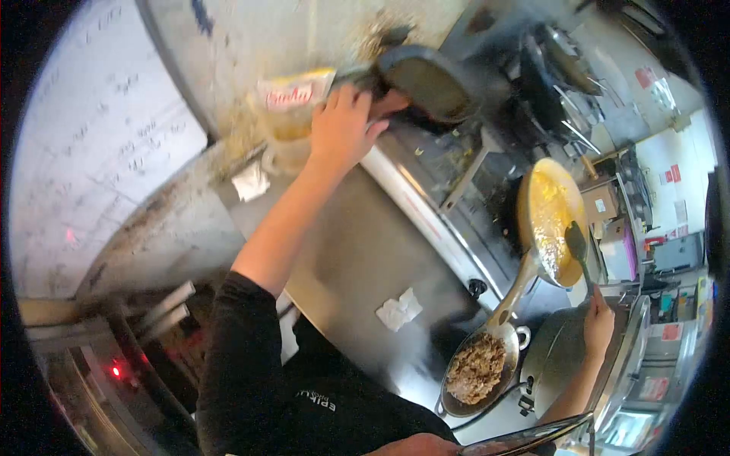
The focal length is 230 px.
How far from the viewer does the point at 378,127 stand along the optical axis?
0.32 meters

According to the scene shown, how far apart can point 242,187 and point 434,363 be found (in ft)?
2.05

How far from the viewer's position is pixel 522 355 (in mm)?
550

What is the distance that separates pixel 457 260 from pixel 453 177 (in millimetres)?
180

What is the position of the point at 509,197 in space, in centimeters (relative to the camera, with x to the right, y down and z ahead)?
(34.9, -6.8, 49.7)

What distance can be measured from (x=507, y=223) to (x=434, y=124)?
285mm

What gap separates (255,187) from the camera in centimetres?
45.9

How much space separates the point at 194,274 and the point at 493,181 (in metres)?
1.07

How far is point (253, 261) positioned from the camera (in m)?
0.26

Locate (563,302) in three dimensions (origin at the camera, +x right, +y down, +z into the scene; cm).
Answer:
(78.0, 30.9, 64.8)

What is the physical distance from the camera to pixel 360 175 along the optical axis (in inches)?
22.60

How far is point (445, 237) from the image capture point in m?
0.47

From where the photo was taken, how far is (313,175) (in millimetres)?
282

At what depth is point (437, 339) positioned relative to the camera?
20.82 inches

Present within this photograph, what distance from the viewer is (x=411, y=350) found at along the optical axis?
523mm

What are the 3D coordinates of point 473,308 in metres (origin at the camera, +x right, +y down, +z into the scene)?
(0.285, 0.227, 0.558)

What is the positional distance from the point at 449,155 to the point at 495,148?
147 millimetres
